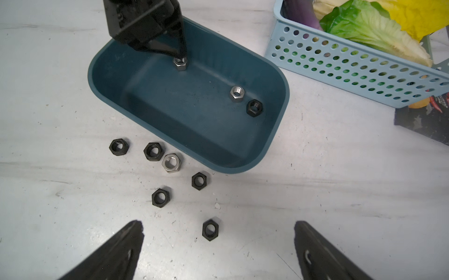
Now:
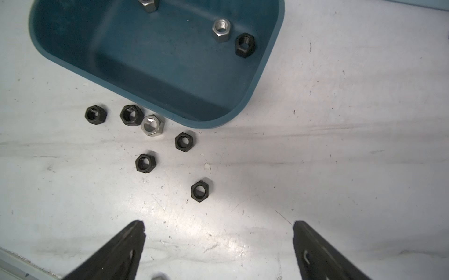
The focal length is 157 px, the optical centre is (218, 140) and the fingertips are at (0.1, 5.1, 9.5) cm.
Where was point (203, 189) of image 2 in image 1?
[214, 228]
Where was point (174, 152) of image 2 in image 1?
[188, 189]
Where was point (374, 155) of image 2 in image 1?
[353, 208]
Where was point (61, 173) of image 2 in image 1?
[69, 200]
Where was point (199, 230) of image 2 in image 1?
[205, 271]
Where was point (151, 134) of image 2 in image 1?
[170, 171]
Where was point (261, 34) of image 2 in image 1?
[268, 102]
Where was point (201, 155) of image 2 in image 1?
[213, 194]
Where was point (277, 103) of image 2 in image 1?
[278, 156]
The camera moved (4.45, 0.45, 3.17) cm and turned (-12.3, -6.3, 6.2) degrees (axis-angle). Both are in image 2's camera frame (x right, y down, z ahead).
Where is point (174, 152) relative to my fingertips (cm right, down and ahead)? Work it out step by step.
Same point in image 1: (188, 189)
Lens distortion: small
Without the rotation = (188, 189) rotated by (12.3, 6.3, -6.2) degrees = (210, 155)
Disparity in x = 210 - 174 = 36 px
Pixels from centre = 210 - 218 = -8 px
Depth = (focal length × move right - pixels from centre × move ahead) / disparity = (157 × 4.45 - (-8) × 3.17) / 36 = (698.65 - (-25.36)) / 36 = 724.01 / 36 = 20.1 cm
Right of the camera ≈ -5.7 cm
Down from the camera ≈ 1.4 cm
From the fingertips = (right, down, depth) - fingertips = (-5.7, 1.4, 20.1) - (0.1, 5.1, 9.5) = (-5.8, -3.7, 10.6) cm
Is that point where the fingertips would close? no
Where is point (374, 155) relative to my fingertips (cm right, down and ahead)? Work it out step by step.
Same point in image 1: (353, 208)
Lens distortion: small
Without the rotation = (353, 208) rotated by (12.3, 6.3, -6.2) degrees = (382, 160)
Disparity in x = 382 - 374 = 8 px, too small to triangulate
Depth by eye ≈ 19.1 cm
Right of the camera = (x - centre x) × depth / focal length = (374 - 218) × 19.1 / 157 = 19.0 cm
Down from the camera = (y - centre y) × depth / focal length = (155 - 140) × 19.1 / 157 = 1.8 cm
From the fingertips = (right, down, depth) - fingertips = (19.0, 1.8, 19.1) - (0.1, 5.1, 9.5) = (18.9, -3.3, 9.6) cm
Is that point where the fingertips would close? no
